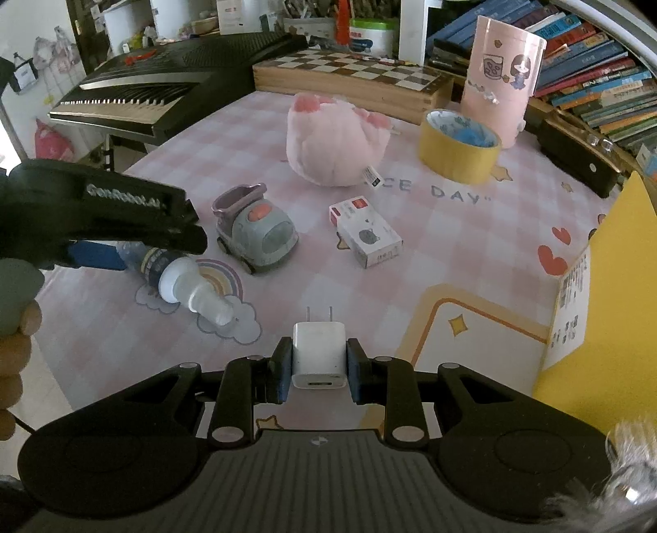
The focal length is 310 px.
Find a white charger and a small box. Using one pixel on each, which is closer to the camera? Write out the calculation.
White charger: at (318, 355), depth ~ 13.0 cm
Small box: at (365, 232), depth ~ 20.9 cm
Compare the depths: 13.0 < 20.9
Answer: white charger
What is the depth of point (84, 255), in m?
0.17
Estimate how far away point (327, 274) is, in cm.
20.7
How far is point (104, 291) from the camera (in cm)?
20.4
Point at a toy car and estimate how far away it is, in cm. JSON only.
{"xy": [256, 228], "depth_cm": 18.5}
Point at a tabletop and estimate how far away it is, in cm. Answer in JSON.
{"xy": [451, 254], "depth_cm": 21.4}
